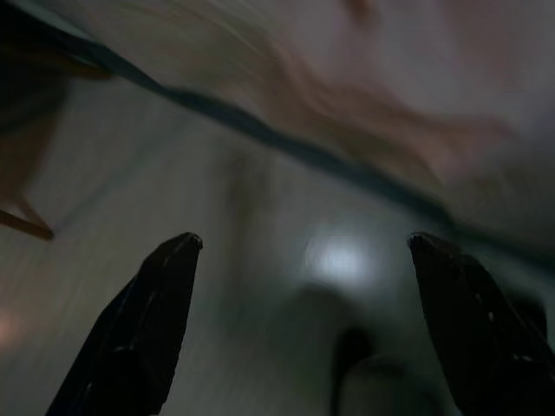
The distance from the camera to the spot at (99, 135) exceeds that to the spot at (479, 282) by 76.2 centimetres.
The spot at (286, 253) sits 67.2 centimetres from the camera.
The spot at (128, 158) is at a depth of 80.8 centimetres.
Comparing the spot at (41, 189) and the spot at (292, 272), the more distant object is the spot at (41, 189).
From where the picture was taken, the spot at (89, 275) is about 73.1 centimetres away.
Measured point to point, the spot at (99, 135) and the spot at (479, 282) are 91.8 centimetres apart.
